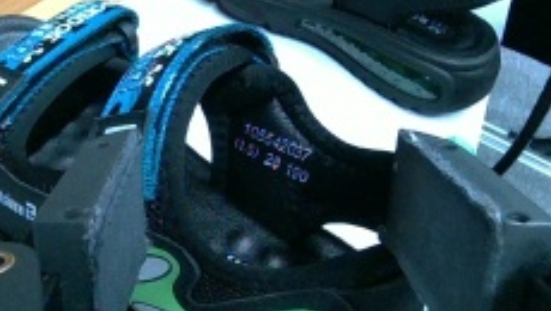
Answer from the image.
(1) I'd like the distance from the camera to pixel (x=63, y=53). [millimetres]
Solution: about 152mm
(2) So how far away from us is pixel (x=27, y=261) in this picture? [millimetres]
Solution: about 63mm
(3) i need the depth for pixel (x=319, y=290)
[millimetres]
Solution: about 115mm
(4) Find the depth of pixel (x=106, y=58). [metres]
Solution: about 0.167m
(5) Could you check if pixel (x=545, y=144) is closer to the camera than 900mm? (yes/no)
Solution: no
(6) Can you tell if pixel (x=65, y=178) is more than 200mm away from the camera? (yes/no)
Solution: no
